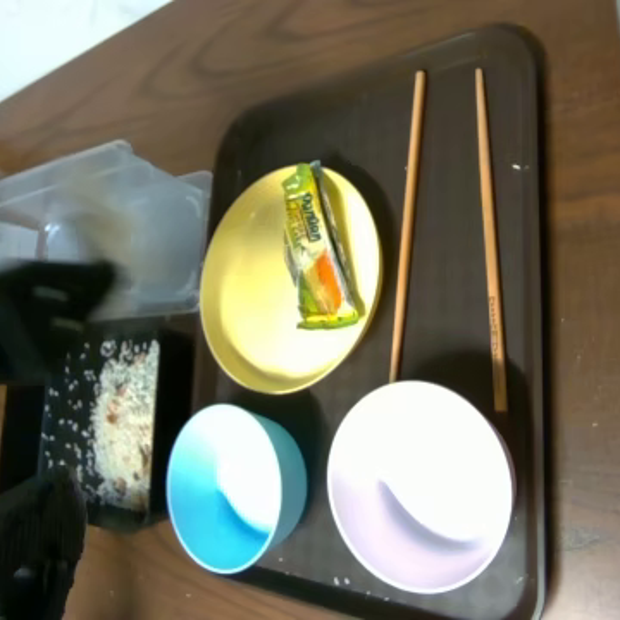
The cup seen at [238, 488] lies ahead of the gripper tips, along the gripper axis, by 281 mm.
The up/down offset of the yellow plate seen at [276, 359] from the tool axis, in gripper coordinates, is 157 mm down.
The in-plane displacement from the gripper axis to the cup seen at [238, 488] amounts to 90 mm to the left and 252 mm down.
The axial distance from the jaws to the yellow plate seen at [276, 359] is 326 mm.
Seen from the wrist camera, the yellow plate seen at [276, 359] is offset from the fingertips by 59 mm to the left.
